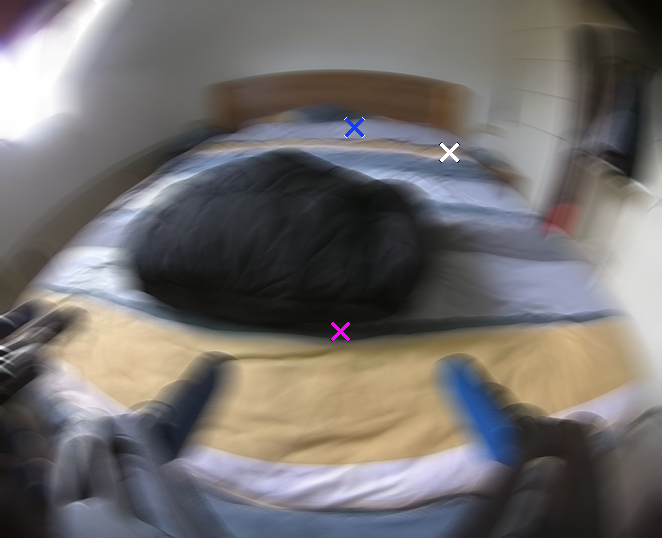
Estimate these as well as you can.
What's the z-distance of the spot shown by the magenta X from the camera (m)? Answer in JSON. {"result_m": 0.35}
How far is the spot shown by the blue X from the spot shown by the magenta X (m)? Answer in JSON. {"result_m": 1.48}
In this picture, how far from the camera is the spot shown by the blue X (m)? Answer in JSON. {"result_m": 1.40}
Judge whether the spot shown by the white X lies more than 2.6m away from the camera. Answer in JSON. {"result": false}
